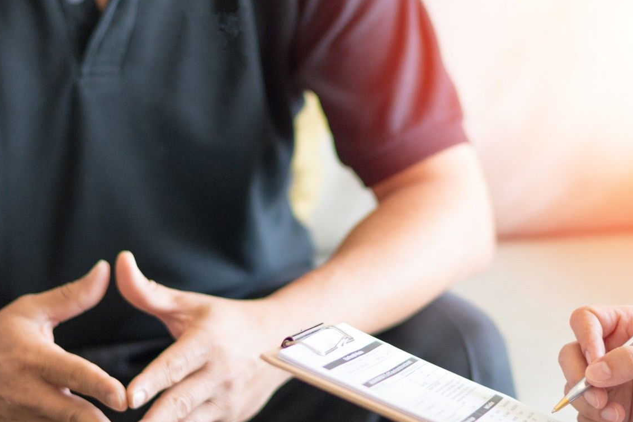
Prompt: Tell me the distance from the viewpoint to the metal clip on clipboard.
(1) 48.3 cm
(2) 123.6 cm
(3) 77.3 cm
(4) 30.2 cm
Response: 3

